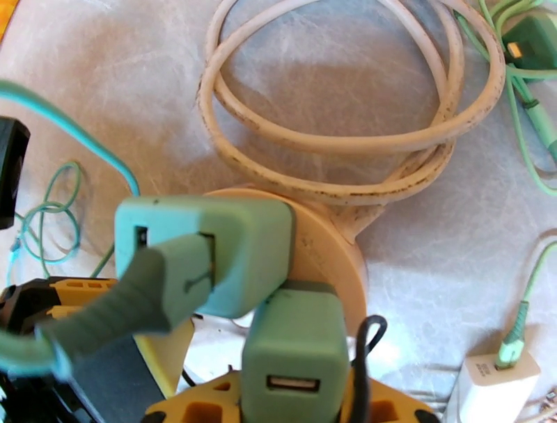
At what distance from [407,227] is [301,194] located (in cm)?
5.2

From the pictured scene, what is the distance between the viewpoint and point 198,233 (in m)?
0.069

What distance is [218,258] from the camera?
0.068 m

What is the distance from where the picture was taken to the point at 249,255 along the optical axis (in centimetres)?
6.9

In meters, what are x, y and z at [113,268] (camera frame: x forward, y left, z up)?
(0.166, 0.116, -0.027)

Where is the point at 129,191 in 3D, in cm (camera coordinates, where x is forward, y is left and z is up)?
(15.1, 9.3, 2.1)

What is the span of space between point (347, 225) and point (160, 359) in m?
0.089

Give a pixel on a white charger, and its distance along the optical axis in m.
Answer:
[498,383], 0.098 m

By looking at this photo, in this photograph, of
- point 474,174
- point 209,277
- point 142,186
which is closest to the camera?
point 209,277

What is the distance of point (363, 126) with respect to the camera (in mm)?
119

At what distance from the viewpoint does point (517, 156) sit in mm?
103

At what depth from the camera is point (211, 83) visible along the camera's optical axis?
122mm

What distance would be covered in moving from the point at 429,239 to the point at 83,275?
0.228m

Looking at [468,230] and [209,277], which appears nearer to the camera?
[209,277]

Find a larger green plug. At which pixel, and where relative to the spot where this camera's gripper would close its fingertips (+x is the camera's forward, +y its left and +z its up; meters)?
[230,250], offset (-0.022, 0.016, 0.044)

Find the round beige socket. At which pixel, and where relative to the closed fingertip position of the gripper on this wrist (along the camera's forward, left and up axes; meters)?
(328, 243), offset (0.009, -0.011, 0.043)

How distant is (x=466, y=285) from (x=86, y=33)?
0.982 feet

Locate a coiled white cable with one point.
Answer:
(349, 145)

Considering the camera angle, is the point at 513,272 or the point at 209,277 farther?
the point at 513,272

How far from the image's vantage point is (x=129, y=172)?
147 millimetres

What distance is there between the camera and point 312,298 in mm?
87
